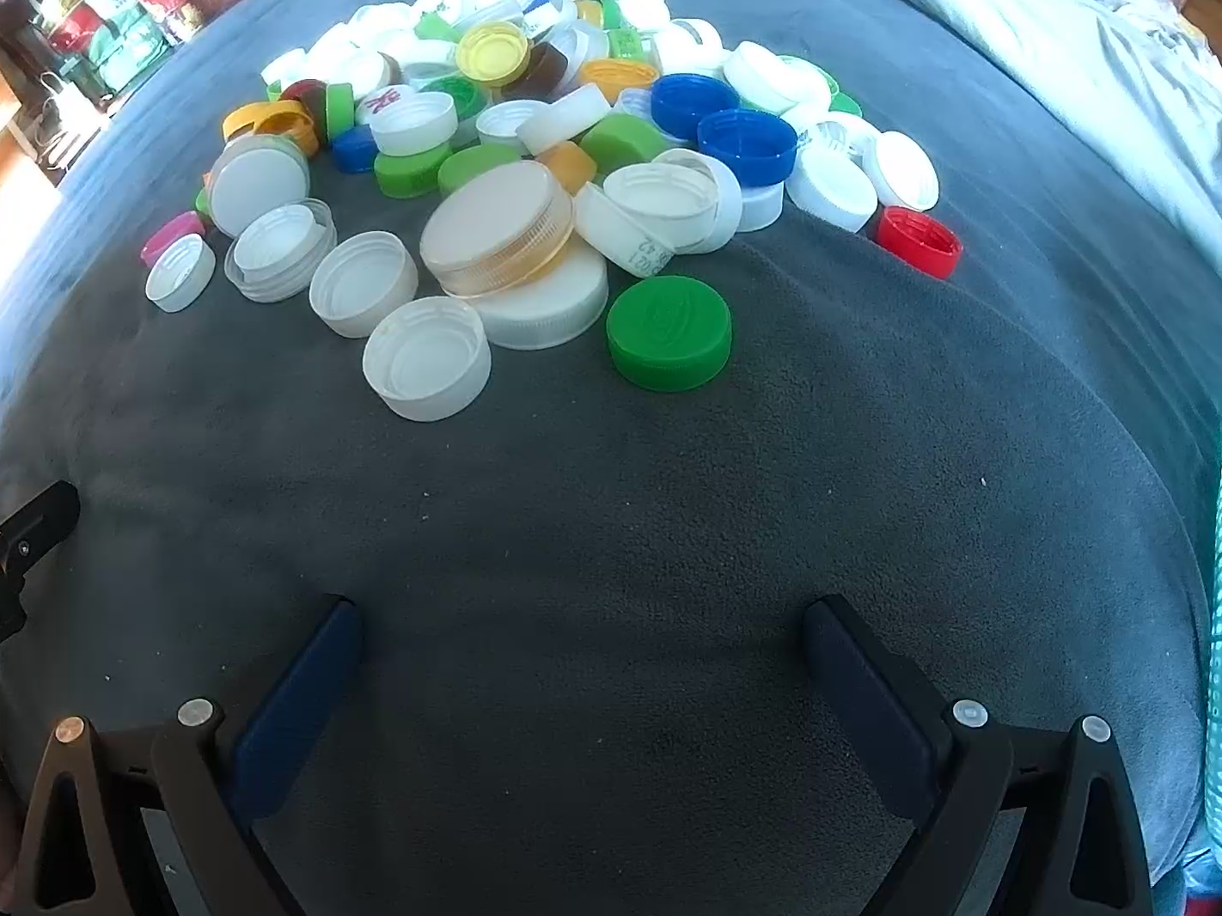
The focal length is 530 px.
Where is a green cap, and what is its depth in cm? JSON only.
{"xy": [667, 334], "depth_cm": 11.5}
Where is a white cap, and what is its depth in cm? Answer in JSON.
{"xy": [428, 358], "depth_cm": 11.6}
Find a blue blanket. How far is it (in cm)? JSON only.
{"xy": [590, 505], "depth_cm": 11.1}
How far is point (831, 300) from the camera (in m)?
0.13
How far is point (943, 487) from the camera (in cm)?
10.9
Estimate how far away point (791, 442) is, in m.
0.11
